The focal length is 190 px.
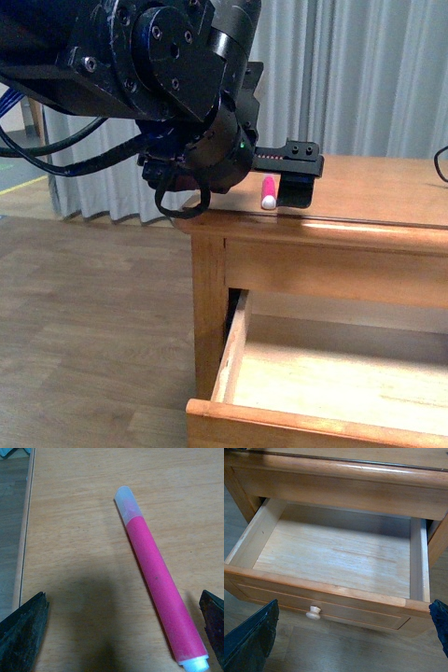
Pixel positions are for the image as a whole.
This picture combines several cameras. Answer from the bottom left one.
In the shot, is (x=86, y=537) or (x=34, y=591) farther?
(x=86, y=537)

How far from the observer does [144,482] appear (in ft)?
0.579

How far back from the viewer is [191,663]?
0.088 m

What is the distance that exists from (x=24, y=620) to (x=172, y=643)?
73mm

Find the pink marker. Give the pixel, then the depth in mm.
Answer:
(156, 581), 109 mm

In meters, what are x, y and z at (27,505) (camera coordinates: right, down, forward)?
(-0.076, -0.049, 0.164)

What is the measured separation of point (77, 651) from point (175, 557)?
3.45 inches

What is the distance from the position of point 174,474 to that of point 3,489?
39.41 inches

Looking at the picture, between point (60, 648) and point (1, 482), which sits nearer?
point (60, 648)

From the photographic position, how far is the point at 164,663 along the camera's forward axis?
97mm

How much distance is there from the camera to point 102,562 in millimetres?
130

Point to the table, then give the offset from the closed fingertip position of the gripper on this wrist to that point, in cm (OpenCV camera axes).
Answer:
(85, 518), offset (-2.6, -5.7, 5.0)

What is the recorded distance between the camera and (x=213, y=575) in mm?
124

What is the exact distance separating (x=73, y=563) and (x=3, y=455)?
48.63 inches

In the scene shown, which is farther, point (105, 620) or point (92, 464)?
point (92, 464)

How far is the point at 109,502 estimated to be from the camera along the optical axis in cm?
16.2

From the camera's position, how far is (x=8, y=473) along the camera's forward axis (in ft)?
3.242

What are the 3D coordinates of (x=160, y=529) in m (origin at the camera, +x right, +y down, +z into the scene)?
(0.037, -0.023, 0.145)

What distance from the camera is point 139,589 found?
0.119 meters
